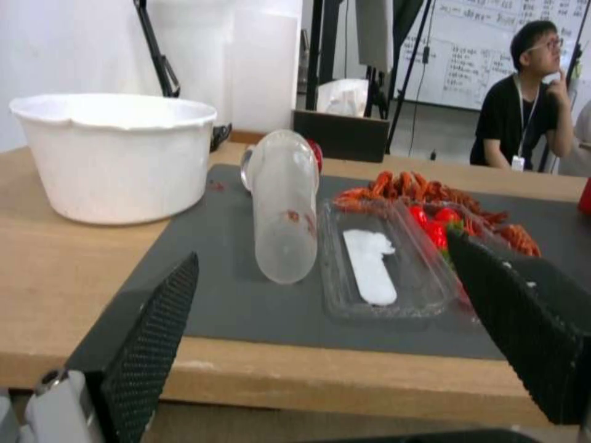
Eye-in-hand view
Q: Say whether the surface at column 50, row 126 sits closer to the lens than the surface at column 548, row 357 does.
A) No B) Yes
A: A
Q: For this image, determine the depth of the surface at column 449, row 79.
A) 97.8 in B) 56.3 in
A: A
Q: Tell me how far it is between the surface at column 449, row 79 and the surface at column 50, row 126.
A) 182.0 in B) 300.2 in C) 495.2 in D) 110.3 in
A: D
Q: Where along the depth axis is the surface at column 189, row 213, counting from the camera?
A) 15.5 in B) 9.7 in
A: A
